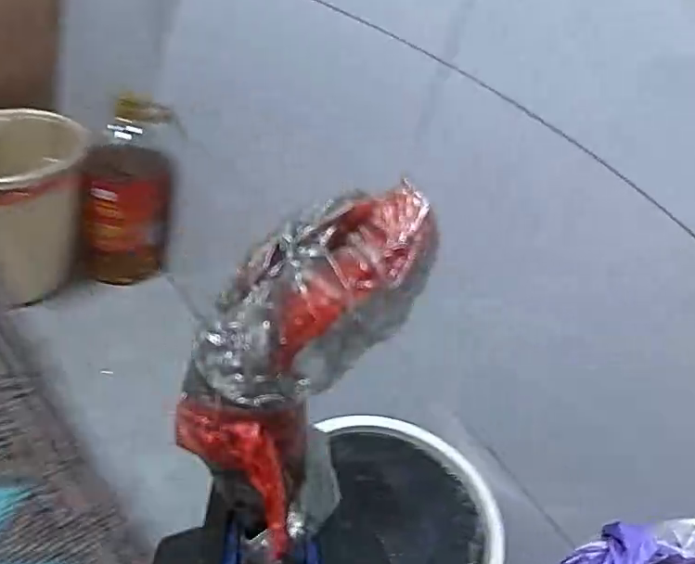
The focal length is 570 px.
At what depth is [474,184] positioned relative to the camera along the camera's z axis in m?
0.514

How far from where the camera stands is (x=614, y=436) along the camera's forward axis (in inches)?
17.48

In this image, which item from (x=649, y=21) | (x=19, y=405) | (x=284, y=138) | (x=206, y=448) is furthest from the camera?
(x=284, y=138)

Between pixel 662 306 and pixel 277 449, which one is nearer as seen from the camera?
pixel 277 449

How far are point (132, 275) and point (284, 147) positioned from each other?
0.464 meters

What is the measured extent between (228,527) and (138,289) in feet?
3.269

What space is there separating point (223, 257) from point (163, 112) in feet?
0.889

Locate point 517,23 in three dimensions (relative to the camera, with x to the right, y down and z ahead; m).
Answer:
(0.149, -0.221, 0.438)

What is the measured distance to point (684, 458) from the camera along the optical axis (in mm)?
393

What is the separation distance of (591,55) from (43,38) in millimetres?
966

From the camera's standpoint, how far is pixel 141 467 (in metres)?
0.737

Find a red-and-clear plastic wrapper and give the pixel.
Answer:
(313, 316)

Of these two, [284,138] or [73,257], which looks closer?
[284,138]

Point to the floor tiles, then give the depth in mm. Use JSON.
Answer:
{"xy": [131, 380], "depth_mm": 852}

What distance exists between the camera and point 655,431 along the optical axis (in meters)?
0.412

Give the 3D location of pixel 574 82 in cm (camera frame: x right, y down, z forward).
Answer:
(18.6, -16.2, 41.5)

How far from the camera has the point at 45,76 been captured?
0.963 metres

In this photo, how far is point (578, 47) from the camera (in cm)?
40.3

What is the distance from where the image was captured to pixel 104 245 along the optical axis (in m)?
0.955
